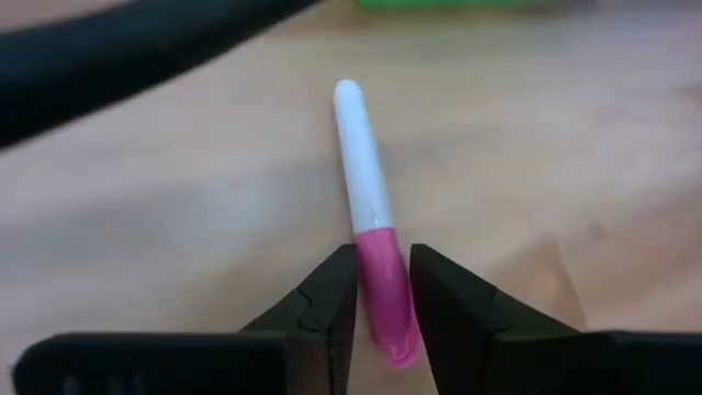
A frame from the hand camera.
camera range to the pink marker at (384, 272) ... 3.6 inches
